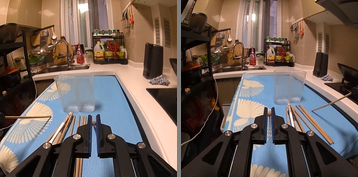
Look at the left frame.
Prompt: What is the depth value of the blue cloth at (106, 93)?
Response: 536 millimeters

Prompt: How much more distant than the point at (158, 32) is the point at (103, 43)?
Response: 520 millimeters

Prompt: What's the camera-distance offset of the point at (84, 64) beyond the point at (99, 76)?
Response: 436 millimeters

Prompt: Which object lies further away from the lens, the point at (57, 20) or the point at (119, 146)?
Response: the point at (57, 20)

